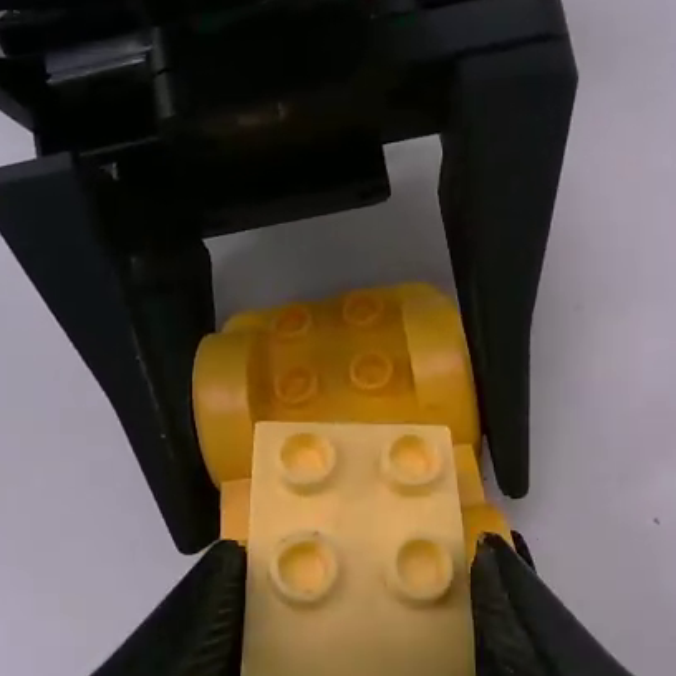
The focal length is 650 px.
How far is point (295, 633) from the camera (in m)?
0.086
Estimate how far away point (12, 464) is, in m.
0.162
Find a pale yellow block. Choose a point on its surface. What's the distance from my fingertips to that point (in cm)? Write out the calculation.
Where the fingertips would meet: pixel (357, 574), depth: about 9.5 cm
Pale yellow block: pixel (357, 608), depth: about 8.7 cm
Forward = object depth - fingertip depth = 8.7 - 9.5 = -0.8 cm
Right of the fingertips: about 0.0 cm
Down from the fingertips: about 0.2 cm
Straight-line distance = sqrt(forward^2 + right^2 + down^2) = sqrt((-0.8)^2 + 0.0^2 + 0.2^2) = 0.8 cm
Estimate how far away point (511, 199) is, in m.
0.105
